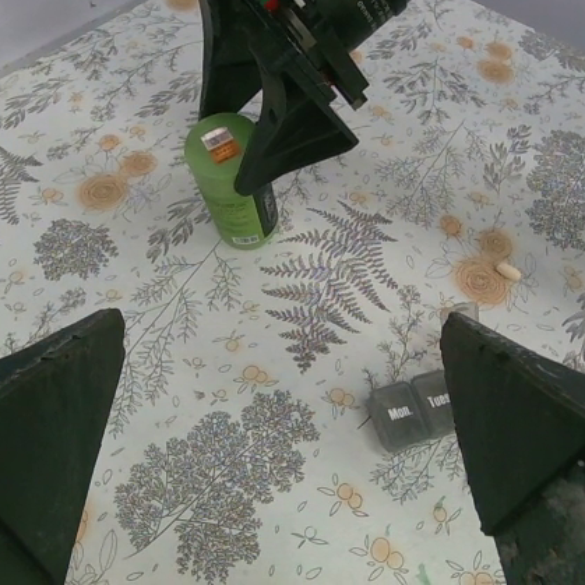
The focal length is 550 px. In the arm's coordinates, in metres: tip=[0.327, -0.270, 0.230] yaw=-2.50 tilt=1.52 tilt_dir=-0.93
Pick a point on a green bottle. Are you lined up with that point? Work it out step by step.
Green bottle: at (217, 144)
Going straight down, the gripper lands at: (256, 507)
Offset right in the image ≈ -0.036 m
Offset up in the image ≈ 0.186 m
Image right, in the arm's axes = (cos(yaw), sin(yaw)) = (cos(-2.50), sin(-2.50)) = (-0.801, -0.598)
Image up, in the arm's axes = (-sin(yaw), cos(yaw)) = (0.598, -0.801)
Move = offset right × image right + offset up × image up = -0.036 × (-0.801, -0.598) + 0.186 × (0.598, -0.801) = (0.140, -0.127) m
Target = tip + move = (0.327, -0.270) + (0.140, -0.127) = (0.467, -0.397) m
Distance to move = √(0.140² + (-0.127)²) = 0.189 m
Lined up (within 0.02 m)? 0.189 ≥ 0.02, so no
